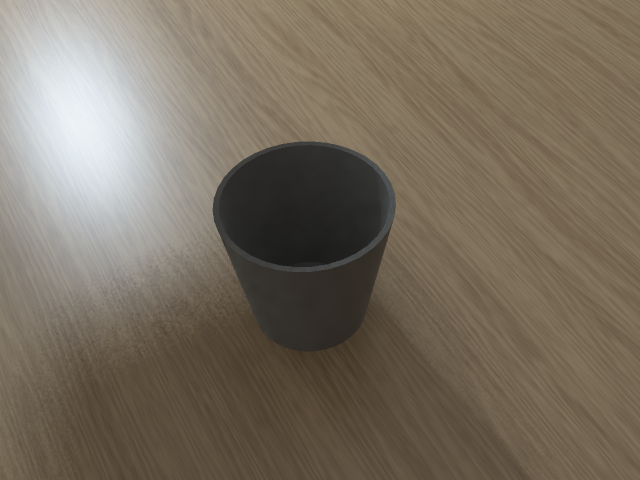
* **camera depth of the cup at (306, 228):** 500 millimetres.
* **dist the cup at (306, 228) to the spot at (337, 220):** 20 millimetres.
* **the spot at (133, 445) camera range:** 442 millimetres.
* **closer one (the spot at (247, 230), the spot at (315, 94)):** The spot at (247, 230).
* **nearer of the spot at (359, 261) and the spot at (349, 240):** The spot at (359, 261).
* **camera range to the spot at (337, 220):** 491 millimetres.
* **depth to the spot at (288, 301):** 432 millimetres.
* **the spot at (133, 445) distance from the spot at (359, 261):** 148 millimetres.
